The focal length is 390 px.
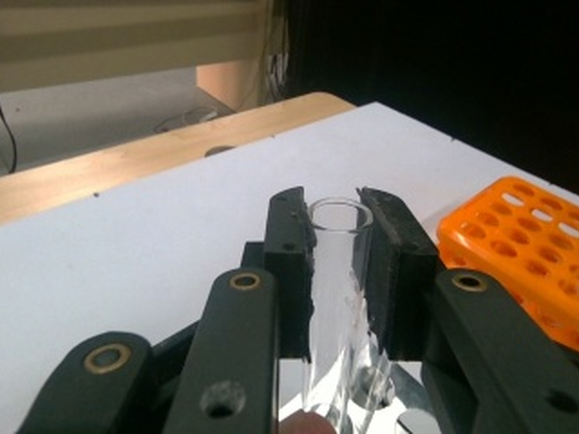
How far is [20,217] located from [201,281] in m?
0.180

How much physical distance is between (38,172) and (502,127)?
3.430 ft

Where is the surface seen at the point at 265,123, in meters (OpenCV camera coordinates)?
(-0.032, -0.123, 0.517)

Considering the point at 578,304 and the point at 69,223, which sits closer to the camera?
the point at 578,304

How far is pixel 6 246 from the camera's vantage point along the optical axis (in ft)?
0.921

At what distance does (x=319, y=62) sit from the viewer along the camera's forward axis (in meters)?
1.362

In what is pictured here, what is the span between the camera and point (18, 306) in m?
0.243

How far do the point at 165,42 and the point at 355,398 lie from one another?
1.634m

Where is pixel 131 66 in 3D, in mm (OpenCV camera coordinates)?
(-585, -559, 1451)

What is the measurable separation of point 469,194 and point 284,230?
0.363 metres

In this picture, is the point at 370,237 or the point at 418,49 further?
the point at 418,49

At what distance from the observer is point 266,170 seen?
394 millimetres

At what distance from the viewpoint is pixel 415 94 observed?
3.944 feet

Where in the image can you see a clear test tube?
(339, 272)

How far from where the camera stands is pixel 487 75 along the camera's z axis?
101.3cm

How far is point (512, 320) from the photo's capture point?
0.203 ft

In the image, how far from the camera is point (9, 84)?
122.9cm

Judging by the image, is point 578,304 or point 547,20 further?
point 547,20
